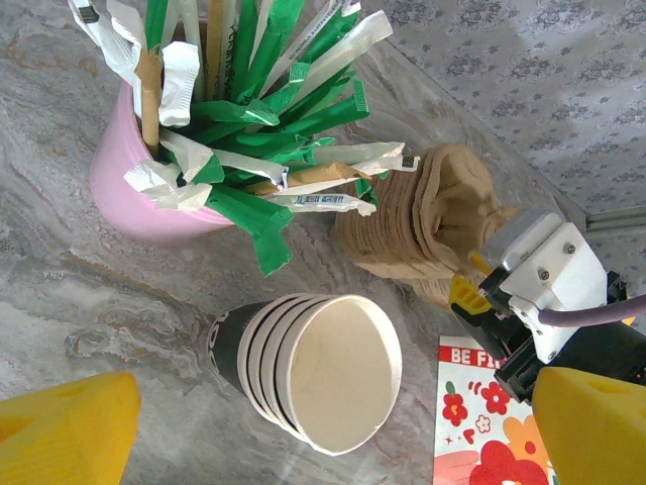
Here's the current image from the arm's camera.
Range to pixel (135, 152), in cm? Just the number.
19
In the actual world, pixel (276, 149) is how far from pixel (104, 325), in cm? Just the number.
21
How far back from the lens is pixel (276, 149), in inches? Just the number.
7
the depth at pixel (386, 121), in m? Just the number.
0.50
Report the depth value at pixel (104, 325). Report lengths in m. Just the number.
0.30
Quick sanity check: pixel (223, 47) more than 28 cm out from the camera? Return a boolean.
false
